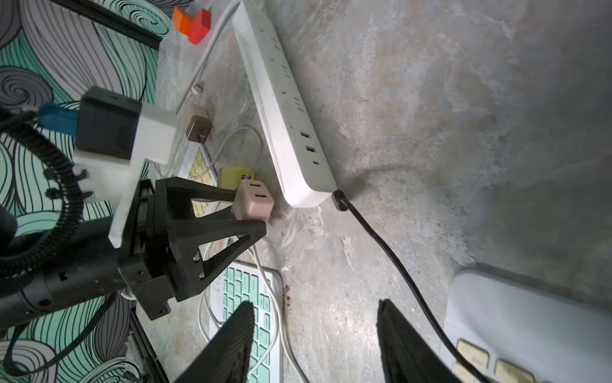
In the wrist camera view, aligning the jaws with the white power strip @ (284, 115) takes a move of 24 mm left and 59 mm up.
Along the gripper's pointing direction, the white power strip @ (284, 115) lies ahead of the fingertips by 122 mm.
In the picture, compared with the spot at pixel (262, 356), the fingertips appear higher.
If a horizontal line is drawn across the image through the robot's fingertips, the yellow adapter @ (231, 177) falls above it.
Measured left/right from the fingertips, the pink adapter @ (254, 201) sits 58 mm left.
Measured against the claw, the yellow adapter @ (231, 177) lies left.
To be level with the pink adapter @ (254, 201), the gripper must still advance 121 mm.
